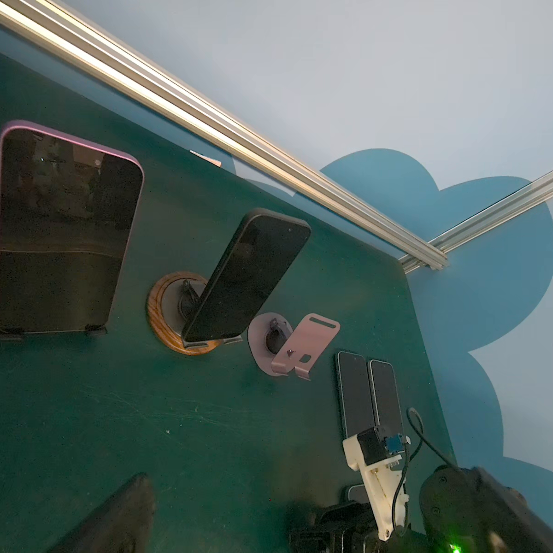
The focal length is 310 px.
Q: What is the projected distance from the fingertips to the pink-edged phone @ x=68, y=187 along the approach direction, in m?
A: 0.139 metres.
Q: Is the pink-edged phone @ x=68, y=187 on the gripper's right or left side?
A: For the pink-edged phone @ x=68, y=187, it's left.
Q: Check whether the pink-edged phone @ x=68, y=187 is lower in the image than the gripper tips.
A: No.
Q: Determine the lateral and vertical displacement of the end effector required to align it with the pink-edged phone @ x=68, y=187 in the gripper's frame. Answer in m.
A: Move the gripper 0.144 metres left and 0.064 metres up.
